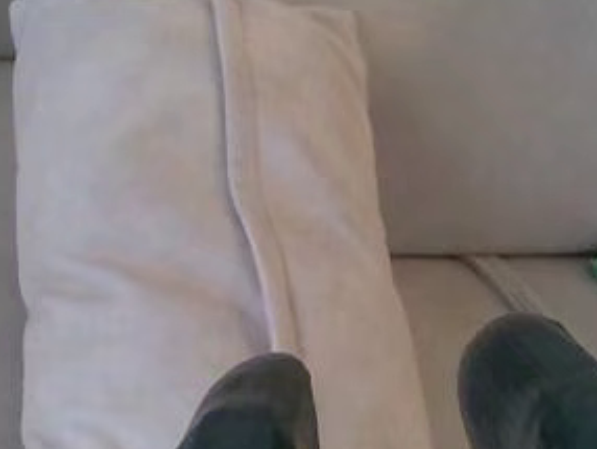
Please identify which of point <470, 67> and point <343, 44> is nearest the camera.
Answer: Point <343, 44>.
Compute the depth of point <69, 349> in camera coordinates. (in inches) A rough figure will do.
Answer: Roughly 19 inches.
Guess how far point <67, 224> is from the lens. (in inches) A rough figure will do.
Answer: Roughly 21 inches.
